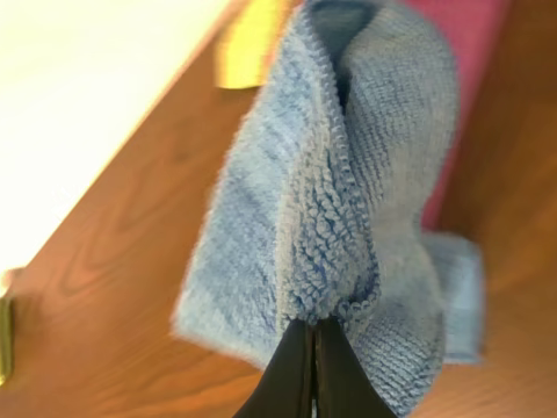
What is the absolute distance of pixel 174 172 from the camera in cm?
43.2

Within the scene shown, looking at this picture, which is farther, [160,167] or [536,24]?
[160,167]

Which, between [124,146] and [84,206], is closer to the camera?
[124,146]

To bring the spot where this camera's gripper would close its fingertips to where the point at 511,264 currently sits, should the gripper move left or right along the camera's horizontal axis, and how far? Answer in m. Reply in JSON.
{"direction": "right", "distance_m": 0.123}

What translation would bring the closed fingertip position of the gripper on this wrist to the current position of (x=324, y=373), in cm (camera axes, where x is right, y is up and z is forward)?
(0.1, 0.6, -2.9)

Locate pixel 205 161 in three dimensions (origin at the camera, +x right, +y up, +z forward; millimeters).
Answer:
(-74, 48, 396)

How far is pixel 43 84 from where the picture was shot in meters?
0.430

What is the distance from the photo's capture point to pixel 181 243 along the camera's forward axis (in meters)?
0.411

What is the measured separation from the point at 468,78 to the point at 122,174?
1.423 feet

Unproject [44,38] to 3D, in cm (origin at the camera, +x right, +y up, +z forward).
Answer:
(-22.9, 16.8, 38.7)

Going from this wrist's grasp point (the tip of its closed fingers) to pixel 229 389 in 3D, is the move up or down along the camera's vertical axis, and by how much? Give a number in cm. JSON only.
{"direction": "down", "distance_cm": 12.8}

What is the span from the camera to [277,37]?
12.28 inches

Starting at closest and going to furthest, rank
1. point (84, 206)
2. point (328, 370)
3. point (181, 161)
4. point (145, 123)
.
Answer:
1. point (328, 370)
2. point (181, 161)
3. point (145, 123)
4. point (84, 206)

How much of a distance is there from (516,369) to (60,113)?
1.693 feet

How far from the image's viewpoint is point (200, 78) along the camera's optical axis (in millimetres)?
415

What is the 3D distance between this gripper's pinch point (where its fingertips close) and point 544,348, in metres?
0.167

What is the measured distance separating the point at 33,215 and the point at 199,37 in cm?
40.8

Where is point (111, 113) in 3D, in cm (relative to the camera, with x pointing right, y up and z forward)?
(-20.6, 11.9, 48.4)

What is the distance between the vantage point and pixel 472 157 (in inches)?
8.65

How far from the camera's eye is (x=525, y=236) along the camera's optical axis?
197mm

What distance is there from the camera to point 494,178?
210 mm

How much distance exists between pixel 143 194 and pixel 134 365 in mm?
201

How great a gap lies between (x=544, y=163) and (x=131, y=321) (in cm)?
45.0

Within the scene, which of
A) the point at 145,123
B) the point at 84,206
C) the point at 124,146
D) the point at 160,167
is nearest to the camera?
the point at 160,167

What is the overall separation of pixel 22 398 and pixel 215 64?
0.663 metres

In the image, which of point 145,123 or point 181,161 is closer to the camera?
point 181,161

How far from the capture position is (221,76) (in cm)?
39.0
